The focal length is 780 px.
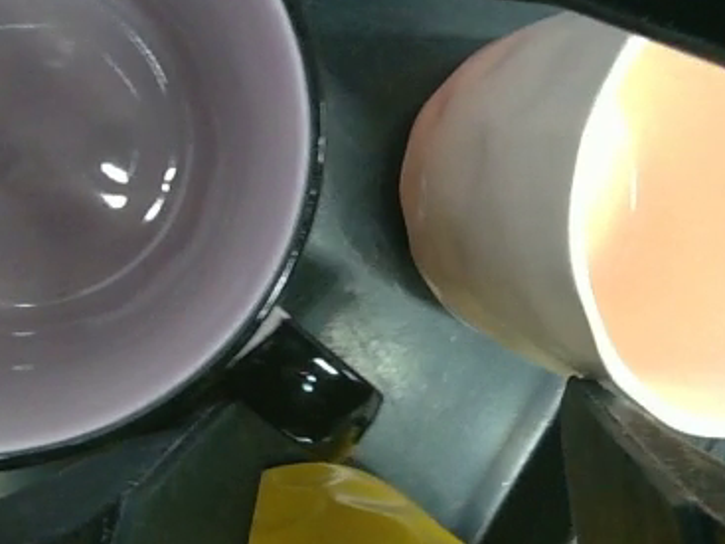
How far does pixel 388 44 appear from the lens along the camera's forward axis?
200 millimetres

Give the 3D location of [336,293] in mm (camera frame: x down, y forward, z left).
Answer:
(6, 204, 6)

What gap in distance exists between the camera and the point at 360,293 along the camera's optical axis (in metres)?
0.21

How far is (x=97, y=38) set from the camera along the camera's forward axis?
0.18 m

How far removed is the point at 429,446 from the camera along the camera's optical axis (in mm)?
219

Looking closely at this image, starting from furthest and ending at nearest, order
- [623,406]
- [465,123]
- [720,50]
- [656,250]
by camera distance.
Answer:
[656,250]
[465,123]
[623,406]
[720,50]

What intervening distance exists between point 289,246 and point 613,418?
0.05 m

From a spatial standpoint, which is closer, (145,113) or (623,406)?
(623,406)

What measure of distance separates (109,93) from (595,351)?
0.12 metres

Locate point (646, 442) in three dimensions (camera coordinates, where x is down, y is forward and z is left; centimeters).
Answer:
(2.3, 10.0, -3.8)

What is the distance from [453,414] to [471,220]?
0.08 meters

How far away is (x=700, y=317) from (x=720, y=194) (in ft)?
0.10

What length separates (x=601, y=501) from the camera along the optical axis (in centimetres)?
10.6

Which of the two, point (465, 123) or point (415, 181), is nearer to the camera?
point (465, 123)

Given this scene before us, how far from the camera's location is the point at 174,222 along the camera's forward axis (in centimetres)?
18.7

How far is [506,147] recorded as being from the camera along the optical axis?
143 mm

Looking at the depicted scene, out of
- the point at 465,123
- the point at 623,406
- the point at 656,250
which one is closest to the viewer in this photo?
the point at 623,406

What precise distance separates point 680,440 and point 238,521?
0.07 meters

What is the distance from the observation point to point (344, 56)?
0.645ft

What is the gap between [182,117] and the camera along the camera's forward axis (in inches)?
7.30

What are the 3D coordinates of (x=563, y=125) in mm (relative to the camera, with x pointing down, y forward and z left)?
(-24, 127, -34)

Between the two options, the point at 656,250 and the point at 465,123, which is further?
the point at 656,250

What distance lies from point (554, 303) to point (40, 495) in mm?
85
